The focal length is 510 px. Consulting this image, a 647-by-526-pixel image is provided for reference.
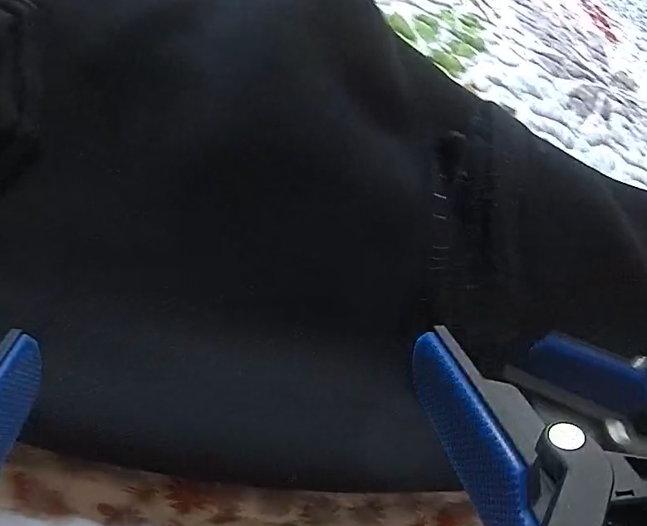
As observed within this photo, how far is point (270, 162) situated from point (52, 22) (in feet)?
0.296

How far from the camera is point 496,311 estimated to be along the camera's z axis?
0.661 feet

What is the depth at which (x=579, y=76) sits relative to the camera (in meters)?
0.354

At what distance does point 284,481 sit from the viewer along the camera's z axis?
147 mm

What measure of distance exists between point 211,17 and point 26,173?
0.091 meters

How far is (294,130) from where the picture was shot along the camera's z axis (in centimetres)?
17.7

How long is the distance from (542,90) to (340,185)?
220 millimetres

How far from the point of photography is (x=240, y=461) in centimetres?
14.1

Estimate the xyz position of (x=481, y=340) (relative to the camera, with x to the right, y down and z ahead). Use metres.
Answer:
(0.064, 0.032, 0.198)

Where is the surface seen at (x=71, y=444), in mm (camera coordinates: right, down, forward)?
(-66, 52, 121)

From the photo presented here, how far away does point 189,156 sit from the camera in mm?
160

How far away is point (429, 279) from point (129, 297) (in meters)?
0.110

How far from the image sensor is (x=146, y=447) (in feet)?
0.425

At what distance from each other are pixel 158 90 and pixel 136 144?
0.069ft

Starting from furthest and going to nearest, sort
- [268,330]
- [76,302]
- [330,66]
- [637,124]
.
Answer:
[637,124], [330,66], [268,330], [76,302]

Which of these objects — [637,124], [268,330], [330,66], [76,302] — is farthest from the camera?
[637,124]

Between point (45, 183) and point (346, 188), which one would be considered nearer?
point (45, 183)

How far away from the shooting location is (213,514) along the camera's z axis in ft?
0.470

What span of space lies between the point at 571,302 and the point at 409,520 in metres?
0.116

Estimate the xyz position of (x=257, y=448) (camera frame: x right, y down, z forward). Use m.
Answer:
(-0.018, 0.055, 0.143)

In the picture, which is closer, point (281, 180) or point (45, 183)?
point (45, 183)

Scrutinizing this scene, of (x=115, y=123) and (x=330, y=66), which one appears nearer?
(x=115, y=123)

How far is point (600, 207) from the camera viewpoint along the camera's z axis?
0.217 metres
